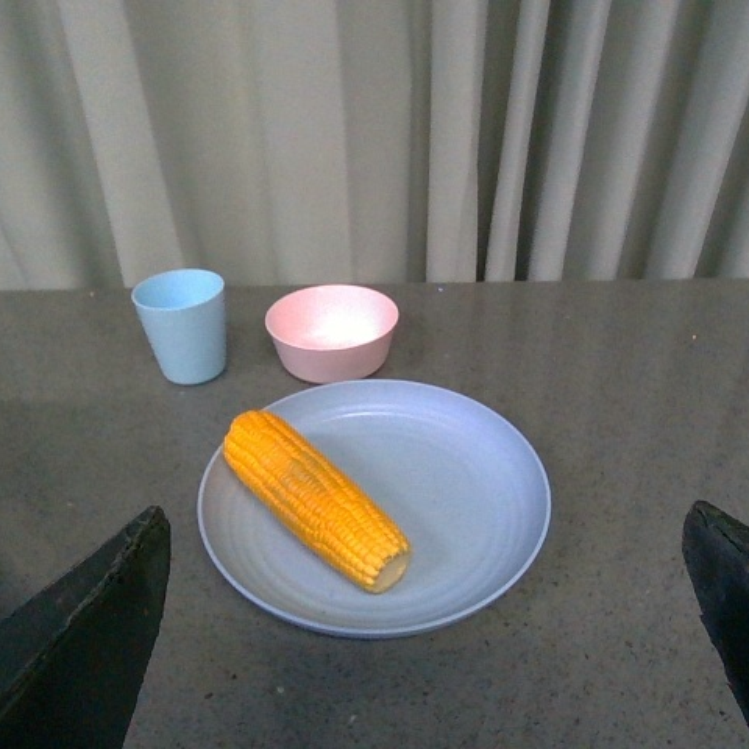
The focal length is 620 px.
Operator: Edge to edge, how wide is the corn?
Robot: 4.6 cm
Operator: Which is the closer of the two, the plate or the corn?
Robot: the corn
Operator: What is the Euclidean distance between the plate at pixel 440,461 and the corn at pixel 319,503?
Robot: 12.1 cm
